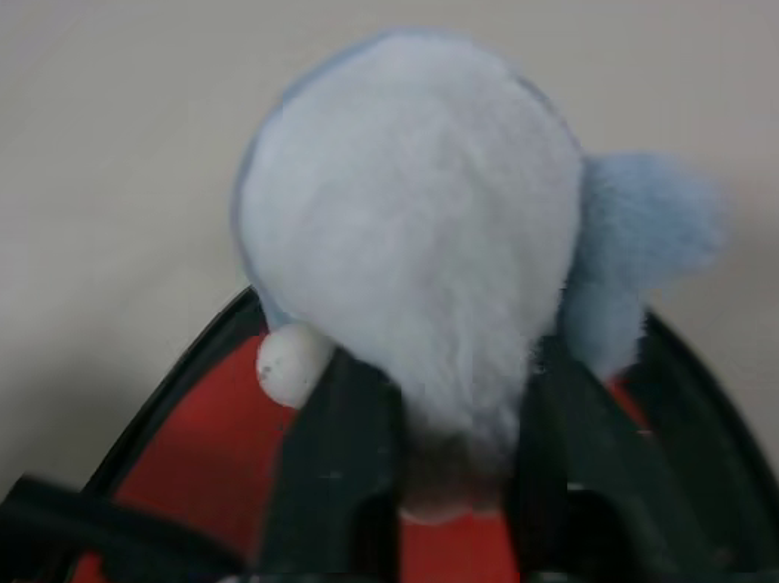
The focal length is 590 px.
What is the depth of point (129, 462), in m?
0.165
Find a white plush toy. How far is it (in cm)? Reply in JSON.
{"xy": [425, 219], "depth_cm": 6.5}
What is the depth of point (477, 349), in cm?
6.7
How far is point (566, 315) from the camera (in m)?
0.084
